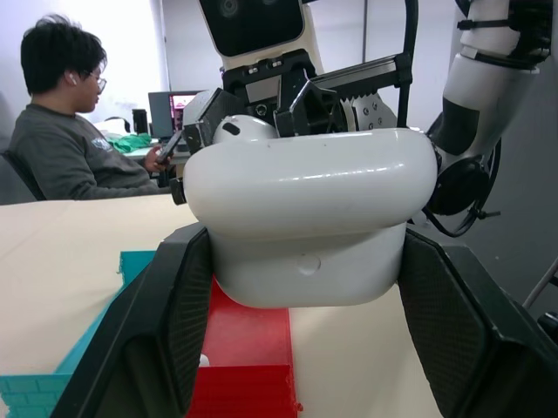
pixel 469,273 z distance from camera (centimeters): 6.7
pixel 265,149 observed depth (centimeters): 7.6
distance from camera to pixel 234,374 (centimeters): 15.9
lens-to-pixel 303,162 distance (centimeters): 7.3
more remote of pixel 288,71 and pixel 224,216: pixel 288,71
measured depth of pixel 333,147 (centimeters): 7.5
